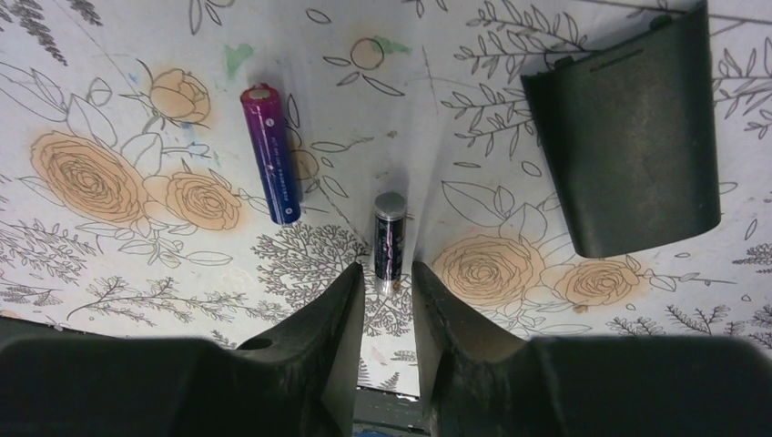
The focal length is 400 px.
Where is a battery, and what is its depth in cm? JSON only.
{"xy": [261, 102], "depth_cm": 10.3}
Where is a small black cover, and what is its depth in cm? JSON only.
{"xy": [623, 102], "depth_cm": 9.5}
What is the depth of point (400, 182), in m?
0.12
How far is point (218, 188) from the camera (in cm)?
13.5
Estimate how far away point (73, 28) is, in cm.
10.4
